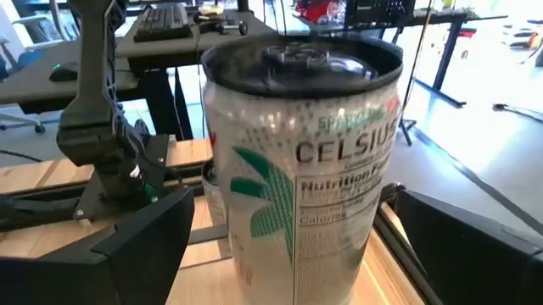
Input: the tall white canned beverage at column 297, row 170 vs the spot at column 482, row 109, which is further away
Output: spot at column 482, row 109
Input: How much distance separates the camera from the spot at column 506, row 47, in metres? Just the number.
Output: 3.27
Input: Find out if the spot at column 525, row 107 is farther than 1.1 metres from the camera
Output: yes
